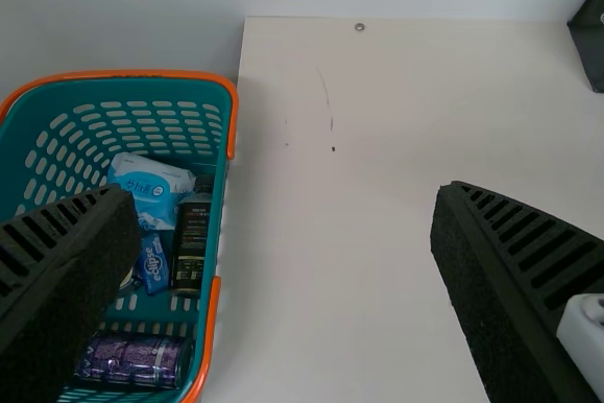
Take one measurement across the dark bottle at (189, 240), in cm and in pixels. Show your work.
True size ≈ 16.3 cm
Edges: (183, 293), (198, 176)
Size in the image = √((198 - 183)² + (293 - 176)²) = 118 px
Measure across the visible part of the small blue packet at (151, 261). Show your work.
True size ≈ 7.8 cm
Edges: (145, 236), (159, 291)
Size in the image = √((159 - 145)² + (291 - 236)²) = 57 px
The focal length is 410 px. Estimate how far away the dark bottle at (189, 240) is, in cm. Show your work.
Distance from the camera = focal length × true size / size in the image = 410 × 16.3 / 118 = 56.6 cm
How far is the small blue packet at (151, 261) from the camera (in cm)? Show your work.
Distance from the camera = focal length × true size / size in the image = 410 × 7.8 / 57 = 56.1 cm
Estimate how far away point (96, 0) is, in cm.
58.6
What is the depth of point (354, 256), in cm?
44.2
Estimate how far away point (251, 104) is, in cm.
53.6
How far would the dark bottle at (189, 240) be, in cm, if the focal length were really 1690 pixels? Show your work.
Distance from the camera = focal length × true size / size in the image = 1690 × 16.3 / 118 = 233.4 cm
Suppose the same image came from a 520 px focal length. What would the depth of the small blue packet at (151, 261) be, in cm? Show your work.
Distance from the camera = focal length × true size / size in the image = 520 × 7.8 / 57 = 71.2 cm
